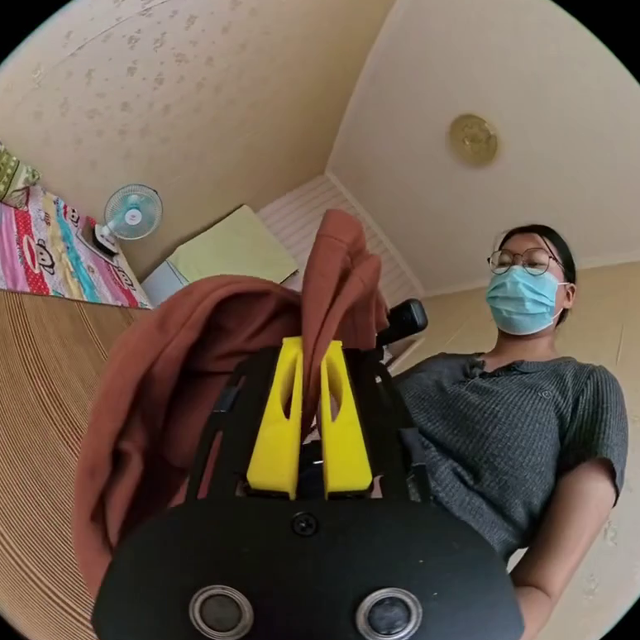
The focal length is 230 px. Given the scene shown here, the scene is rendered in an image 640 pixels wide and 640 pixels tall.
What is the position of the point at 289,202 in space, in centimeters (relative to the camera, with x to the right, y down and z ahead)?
(-39.3, -158.1, 291.3)

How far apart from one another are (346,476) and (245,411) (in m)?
0.042

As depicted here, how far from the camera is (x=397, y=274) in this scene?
10.593 ft

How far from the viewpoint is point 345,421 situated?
0.077m

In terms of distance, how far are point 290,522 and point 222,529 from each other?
0.017 m

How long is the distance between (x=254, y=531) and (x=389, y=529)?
33 mm

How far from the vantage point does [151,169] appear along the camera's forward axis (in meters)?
1.186

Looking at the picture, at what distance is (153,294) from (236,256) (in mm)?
995

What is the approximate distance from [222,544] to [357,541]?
0.105 feet

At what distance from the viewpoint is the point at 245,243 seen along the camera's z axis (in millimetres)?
2484

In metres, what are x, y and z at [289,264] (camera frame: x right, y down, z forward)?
(-0.344, -0.646, 2.652)

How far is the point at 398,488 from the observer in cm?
5.4

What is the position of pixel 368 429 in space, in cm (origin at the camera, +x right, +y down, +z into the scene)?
(1.7, 3.7, 7.4)

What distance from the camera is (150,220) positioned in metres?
1.159

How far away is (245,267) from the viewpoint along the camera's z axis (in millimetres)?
2456

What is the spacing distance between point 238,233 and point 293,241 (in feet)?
2.346

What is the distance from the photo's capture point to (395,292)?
3.200 m

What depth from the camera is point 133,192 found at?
972mm
